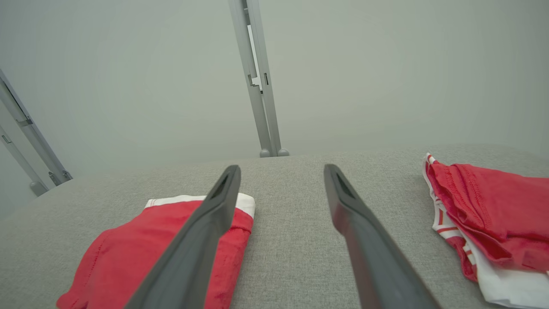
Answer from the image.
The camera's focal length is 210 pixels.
Input: Could you check which is nearer to the camera, point (46, 238) or point (67, 162)?
Output: Point (46, 238).
Input: Of point (154, 24) and point (140, 88), which is a longer way from the camera?
Output: Point (140, 88).
Input: Figure out whether point (212, 163) or point (460, 58) is nearer the camera.
Output: Point (212, 163).
Input: If I drew a straight line from point (212, 163) to point (46, 238), how long would it be? A rough figure will do.
Output: 30 cm.
Input: what depth is point (399, 23) at
A rough figure will do.
Output: 54 cm.
